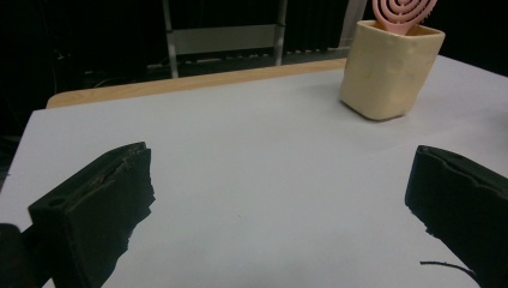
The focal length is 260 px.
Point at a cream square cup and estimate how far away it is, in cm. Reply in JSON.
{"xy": [391, 58], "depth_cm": 29.7}
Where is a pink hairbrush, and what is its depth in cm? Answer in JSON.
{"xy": [399, 17], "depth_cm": 31.6}
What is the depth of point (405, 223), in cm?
21.8
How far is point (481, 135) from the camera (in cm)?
33.8
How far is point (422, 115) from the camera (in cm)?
37.1
